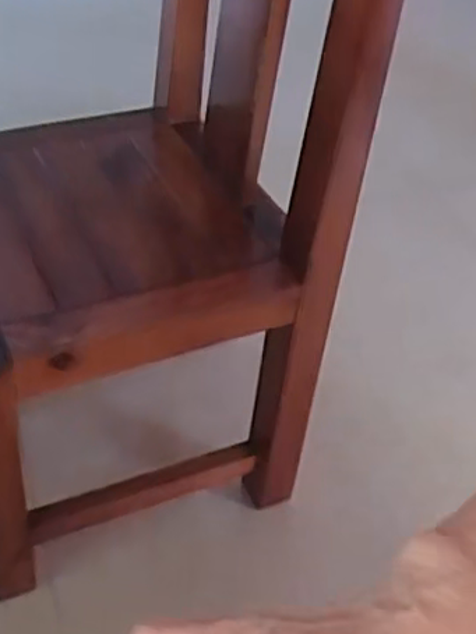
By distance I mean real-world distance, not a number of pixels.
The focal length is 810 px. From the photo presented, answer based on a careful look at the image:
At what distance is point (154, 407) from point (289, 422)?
236mm

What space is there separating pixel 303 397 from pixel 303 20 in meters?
0.485

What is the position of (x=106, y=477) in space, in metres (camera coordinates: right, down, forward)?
(-0.208, 0.254, 1.285)

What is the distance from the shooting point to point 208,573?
3.770 ft

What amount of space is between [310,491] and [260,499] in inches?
3.22

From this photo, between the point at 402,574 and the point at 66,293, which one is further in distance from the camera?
the point at 66,293

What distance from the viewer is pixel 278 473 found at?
115.2 cm

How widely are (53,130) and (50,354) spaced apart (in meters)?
0.376

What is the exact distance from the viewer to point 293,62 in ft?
3.269

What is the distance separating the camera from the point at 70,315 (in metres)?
0.806

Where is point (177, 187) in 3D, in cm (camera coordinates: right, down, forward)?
(-8.0, -17.3, 107.0)

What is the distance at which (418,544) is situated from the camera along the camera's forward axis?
278mm

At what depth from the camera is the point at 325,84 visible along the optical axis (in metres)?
0.863

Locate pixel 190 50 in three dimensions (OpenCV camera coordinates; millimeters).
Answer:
(-63, -352, 1058)

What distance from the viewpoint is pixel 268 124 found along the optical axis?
1.114m

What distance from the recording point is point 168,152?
3.565ft

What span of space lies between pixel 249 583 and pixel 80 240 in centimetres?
55.2

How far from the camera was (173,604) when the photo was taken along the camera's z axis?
3.691 feet

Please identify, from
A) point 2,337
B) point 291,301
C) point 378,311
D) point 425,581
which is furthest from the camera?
point 378,311

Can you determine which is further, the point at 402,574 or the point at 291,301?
the point at 291,301

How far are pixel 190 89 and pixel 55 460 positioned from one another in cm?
60.5

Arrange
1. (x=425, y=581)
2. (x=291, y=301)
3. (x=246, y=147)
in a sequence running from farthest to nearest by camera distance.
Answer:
(x=246, y=147) → (x=291, y=301) → (x=425, y=581)
